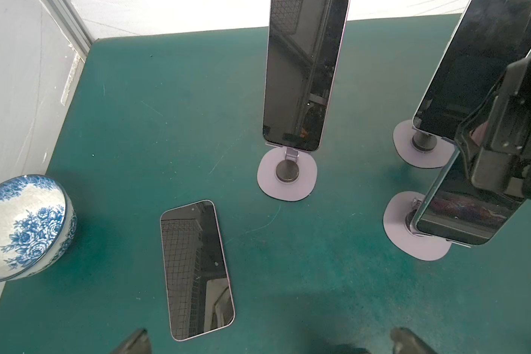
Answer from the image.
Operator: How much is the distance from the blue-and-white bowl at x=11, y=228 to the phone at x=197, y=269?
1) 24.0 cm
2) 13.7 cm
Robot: 1) 24.0 cm
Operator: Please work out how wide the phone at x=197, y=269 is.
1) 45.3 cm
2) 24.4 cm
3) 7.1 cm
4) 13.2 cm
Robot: 3) 7.1 cm
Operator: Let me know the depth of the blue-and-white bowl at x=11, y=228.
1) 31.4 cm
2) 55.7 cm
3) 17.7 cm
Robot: 1) 31.4 cm
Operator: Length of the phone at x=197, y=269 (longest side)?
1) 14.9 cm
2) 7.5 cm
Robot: 1) 14.9 cm
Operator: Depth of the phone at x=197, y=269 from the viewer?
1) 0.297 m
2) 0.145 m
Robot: 1) 0.297 m
